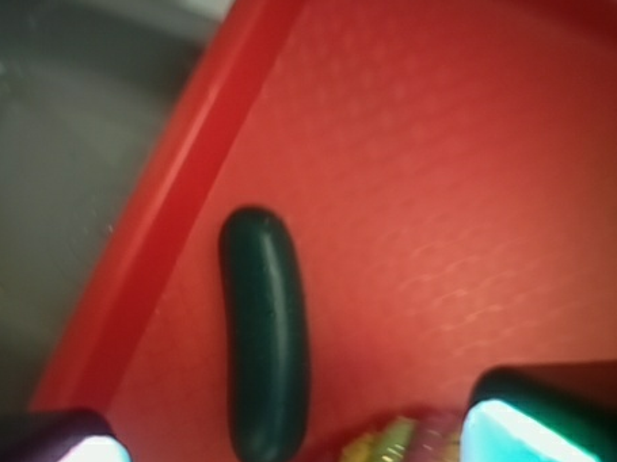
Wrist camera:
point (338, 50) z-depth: 15.6cm
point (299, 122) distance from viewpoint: 15.2cm
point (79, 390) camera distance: 12.6cm
